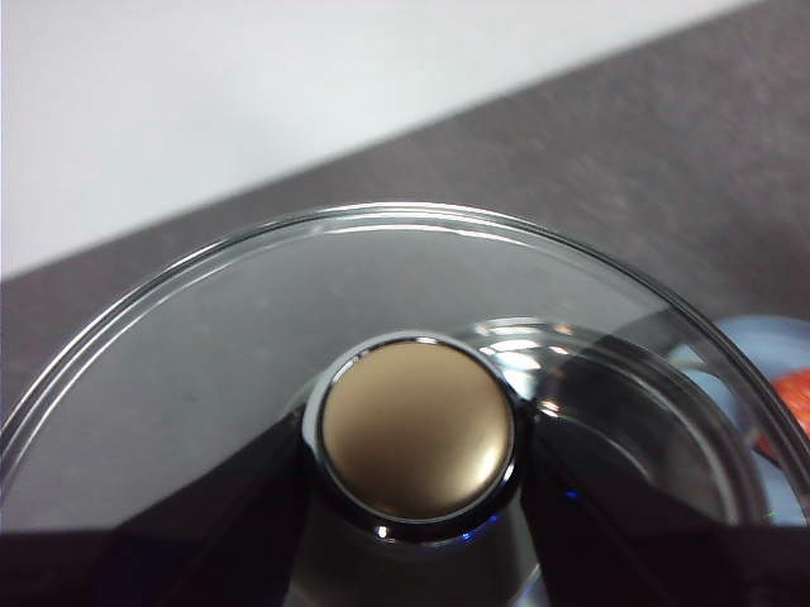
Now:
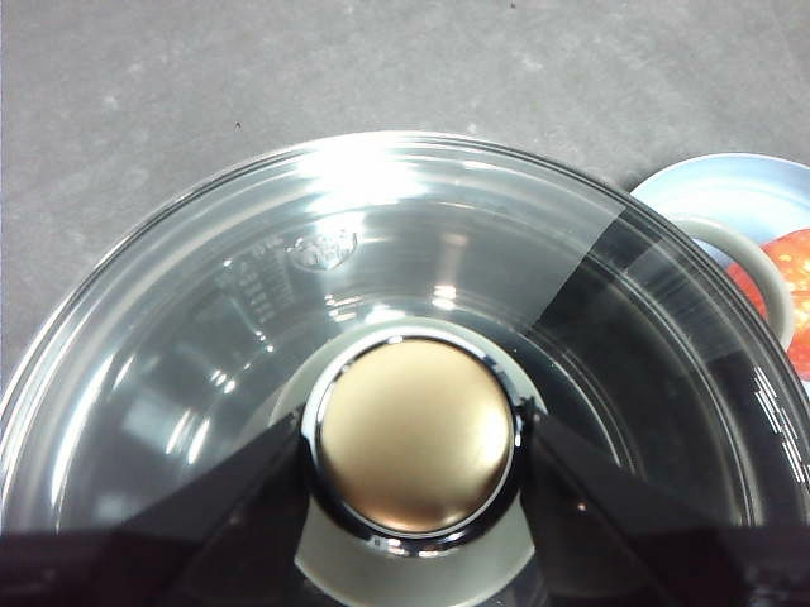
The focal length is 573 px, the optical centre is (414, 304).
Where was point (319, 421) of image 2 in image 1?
moved
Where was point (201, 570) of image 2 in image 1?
on the gripper
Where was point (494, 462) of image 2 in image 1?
moved
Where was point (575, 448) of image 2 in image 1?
on the gripper
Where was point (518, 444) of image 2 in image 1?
moved
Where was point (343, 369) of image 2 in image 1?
moved
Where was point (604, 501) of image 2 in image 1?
on the gripper
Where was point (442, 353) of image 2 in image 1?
moved
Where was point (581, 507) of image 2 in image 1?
on the gripper
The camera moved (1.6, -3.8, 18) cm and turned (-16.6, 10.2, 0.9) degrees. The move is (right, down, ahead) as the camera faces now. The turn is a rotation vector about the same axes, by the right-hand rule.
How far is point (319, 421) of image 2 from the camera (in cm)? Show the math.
Match in image 1: it moved, so can't triangulate
Depth by eye ≈ 11.2 cm
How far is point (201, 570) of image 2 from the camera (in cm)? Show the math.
Match in image 1: it moves with the camera, so can't triangulate
Depth by eye ≈ 8.0 cm
